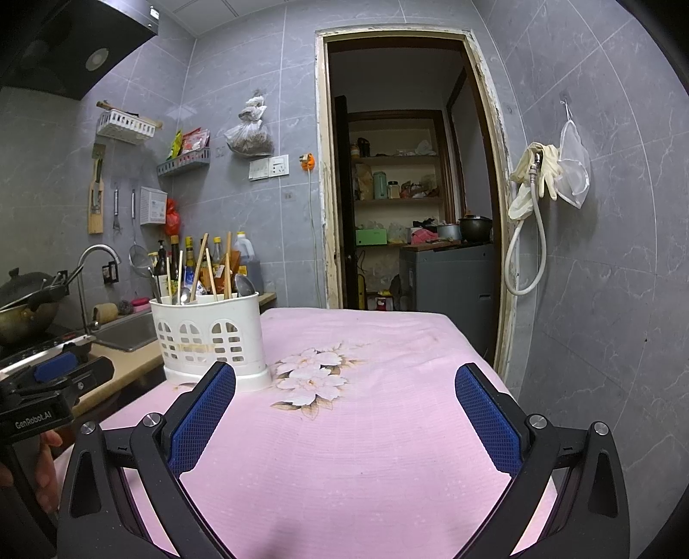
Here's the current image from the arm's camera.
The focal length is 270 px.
Q1. If you measured straight from the surface at (419, 162) to the surface at (516, 365) with a ruler, what would you get?
Options: 73.2 in | 150.3 in
A1. 73.2 in

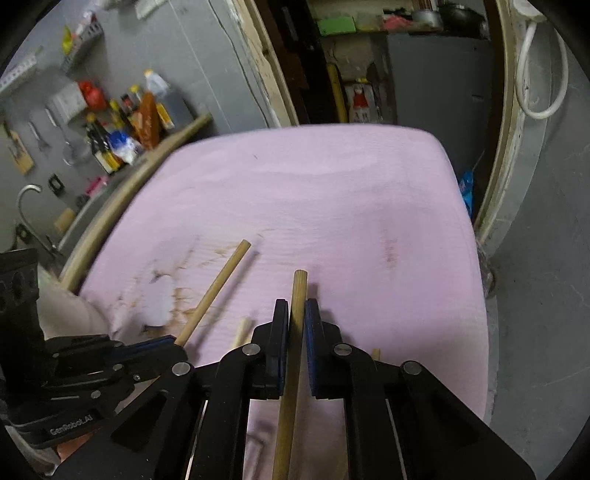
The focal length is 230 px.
Q2. If you measured straight from the surface at (272, 297) to the surface at (405, 74) with a ruler, what would you get?
Options: 37.5 in | 22.2 in | 13.1 in | 7.8 in
A2. 37.5 in

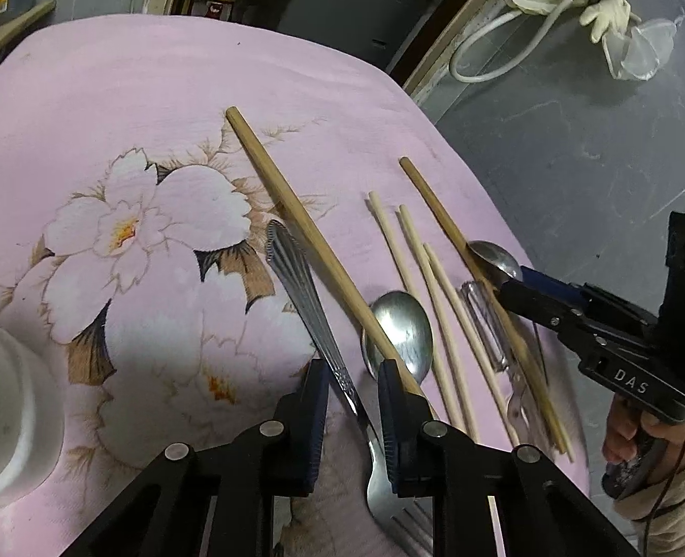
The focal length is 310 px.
Q3. If you measured straight from the surface at (436, 191) to the surface at (388, 434) with a ruler, what would you get?
Options: 12.2 in | 4.4 in | 2.7 in | 7.3 in
A3. 7.3 in

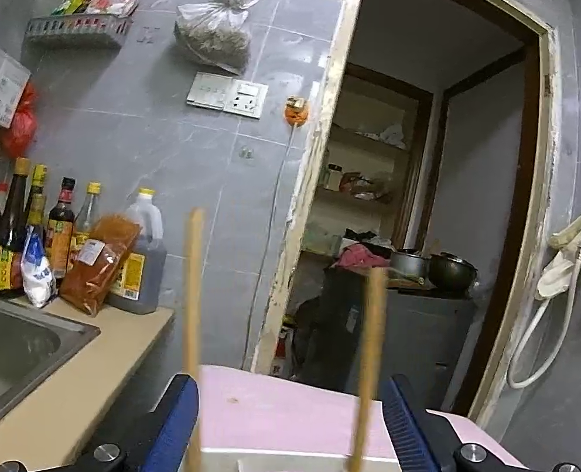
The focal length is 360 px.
Q4. If you measured straight from the surface at (243, 296) to the surface at (231, 2) with a ruler, what would you get?
Options: 59.9 in | 27.2 in | 289.5 in | 131.7 in
A4. 27.2 in

